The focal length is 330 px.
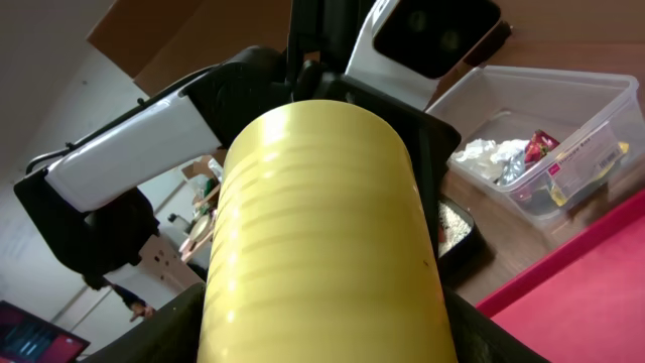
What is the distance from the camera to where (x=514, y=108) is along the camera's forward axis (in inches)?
23.27

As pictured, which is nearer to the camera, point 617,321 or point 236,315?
point 236,315

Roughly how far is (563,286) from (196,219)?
2.401 metres

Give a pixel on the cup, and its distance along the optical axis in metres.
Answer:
(323, 232), 0.076 metres

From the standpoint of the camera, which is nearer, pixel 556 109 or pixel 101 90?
pixel 556 109

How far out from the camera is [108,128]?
29.2 cm

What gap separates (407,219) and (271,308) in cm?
4.2

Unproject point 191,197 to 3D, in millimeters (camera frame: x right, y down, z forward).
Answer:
(-1005, 130, 2576)

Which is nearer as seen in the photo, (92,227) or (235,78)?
(235,78)

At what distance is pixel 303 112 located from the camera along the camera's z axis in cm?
9.6

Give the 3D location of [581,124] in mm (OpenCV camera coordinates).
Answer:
(369, -79, 456)

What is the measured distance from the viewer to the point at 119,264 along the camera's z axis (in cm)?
35.8

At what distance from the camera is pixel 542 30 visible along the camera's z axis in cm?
65.7

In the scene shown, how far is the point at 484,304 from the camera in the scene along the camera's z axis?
39.1cm

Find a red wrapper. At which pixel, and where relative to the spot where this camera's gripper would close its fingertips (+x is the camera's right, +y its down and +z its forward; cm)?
[533, 149], offset (29.6, -7.8, 35.3)

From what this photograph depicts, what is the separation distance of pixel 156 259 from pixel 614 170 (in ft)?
1.837

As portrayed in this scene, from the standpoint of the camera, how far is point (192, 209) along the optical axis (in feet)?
8.428

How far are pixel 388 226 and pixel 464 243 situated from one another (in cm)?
41.1

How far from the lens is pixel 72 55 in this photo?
7.162ft
